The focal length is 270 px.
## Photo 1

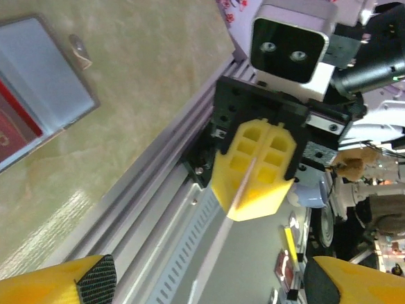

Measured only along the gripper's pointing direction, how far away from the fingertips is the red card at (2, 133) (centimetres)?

13.5 centimetres.

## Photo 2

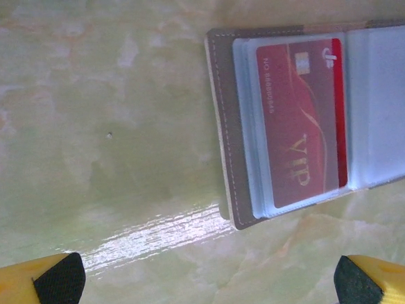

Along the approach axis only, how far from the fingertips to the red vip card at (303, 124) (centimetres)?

7.4 centimetres.

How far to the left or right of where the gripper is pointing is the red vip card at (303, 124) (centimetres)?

Right: 5.1 centimetres.

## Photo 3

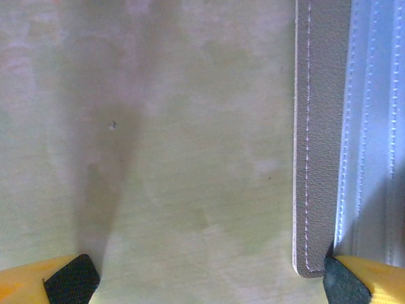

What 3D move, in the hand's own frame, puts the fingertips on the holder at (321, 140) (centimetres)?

Right: 3.3 centimetres, then up: 4.0 centimetres, then forward: 0.6 centimetres.

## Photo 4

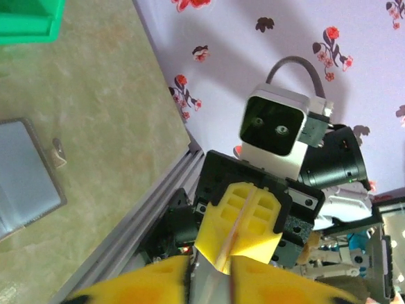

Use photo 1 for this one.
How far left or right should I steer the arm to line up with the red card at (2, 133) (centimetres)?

Left: 17.2 centimetres.

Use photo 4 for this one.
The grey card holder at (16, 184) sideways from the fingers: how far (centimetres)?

Left: 18.6 centimetres.

